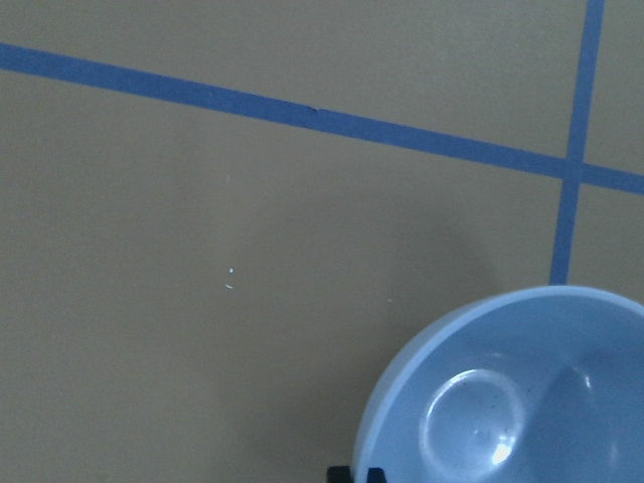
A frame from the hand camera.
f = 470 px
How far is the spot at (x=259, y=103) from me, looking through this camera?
19.6cm.
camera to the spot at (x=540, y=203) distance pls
22.5cm.
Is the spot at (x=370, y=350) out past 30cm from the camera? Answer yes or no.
No.
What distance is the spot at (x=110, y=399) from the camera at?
18.7cm.
